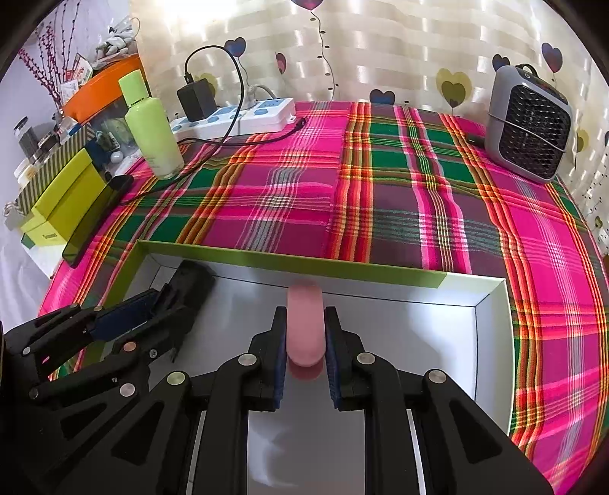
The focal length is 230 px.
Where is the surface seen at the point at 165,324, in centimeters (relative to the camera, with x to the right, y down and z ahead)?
(-7.4, 3.7, 10.7)

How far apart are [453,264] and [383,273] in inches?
2.74

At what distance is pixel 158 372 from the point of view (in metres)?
0.12

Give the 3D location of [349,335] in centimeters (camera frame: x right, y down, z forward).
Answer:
(2.0, 3.4, 9.5)

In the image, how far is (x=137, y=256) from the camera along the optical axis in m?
0.15

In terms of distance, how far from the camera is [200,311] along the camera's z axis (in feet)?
0.47

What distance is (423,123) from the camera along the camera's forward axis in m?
0.26

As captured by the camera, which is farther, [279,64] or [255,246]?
[279,64]

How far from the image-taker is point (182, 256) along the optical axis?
0.14 meters

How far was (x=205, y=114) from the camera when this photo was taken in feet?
0.98

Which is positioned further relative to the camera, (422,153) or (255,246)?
(422,153)

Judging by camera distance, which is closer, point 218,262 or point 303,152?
point 218,262

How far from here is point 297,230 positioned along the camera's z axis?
0.17 meters

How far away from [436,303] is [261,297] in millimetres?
107

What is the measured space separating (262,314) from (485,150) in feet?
1.02

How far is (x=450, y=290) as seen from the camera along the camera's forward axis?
0.350ft

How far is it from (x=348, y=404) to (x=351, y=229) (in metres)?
0.12

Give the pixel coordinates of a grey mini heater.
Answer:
(529, 126)
